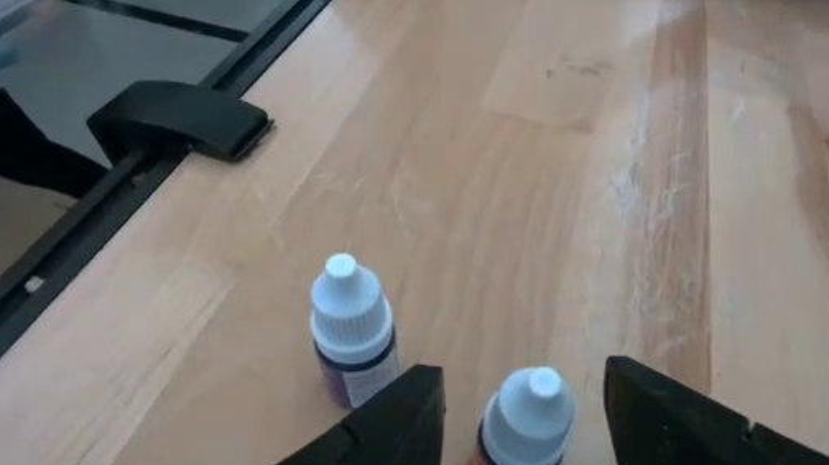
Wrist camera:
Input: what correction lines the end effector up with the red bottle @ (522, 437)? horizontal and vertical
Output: Left by 0.2 centimeters / down by 0.5 centimeters.
